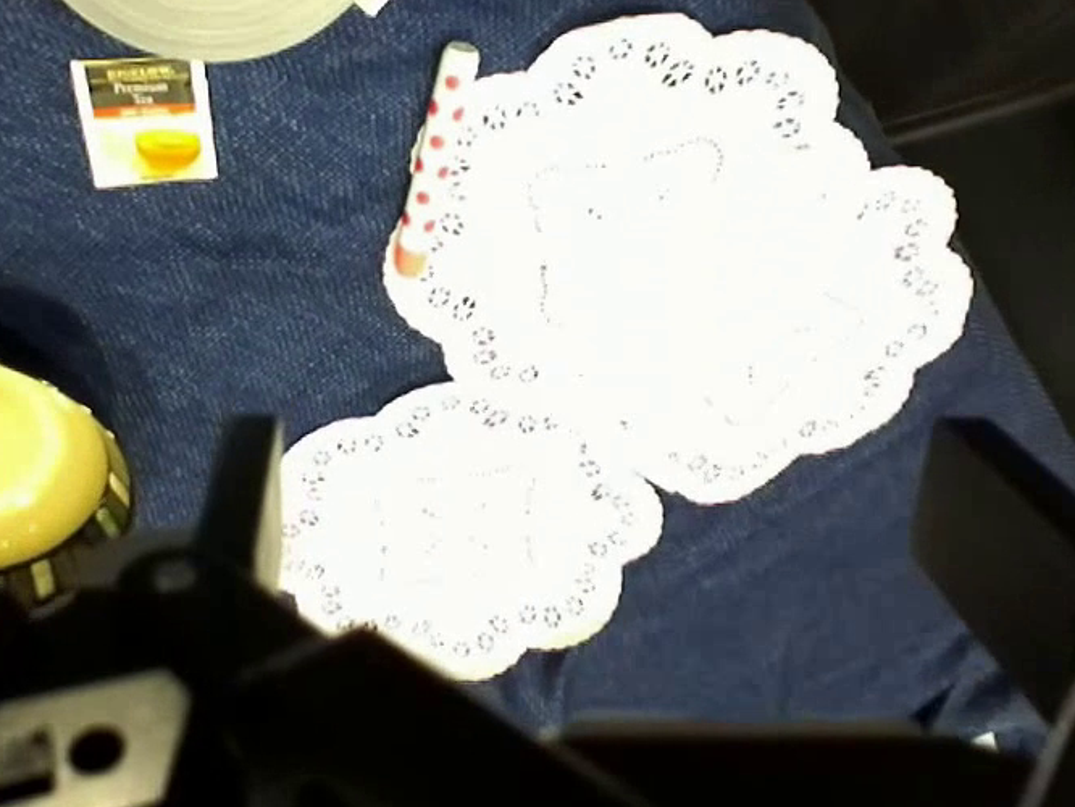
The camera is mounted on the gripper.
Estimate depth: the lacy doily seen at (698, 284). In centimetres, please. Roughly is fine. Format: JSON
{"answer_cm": 65}
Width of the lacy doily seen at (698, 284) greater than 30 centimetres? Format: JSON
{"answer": false}
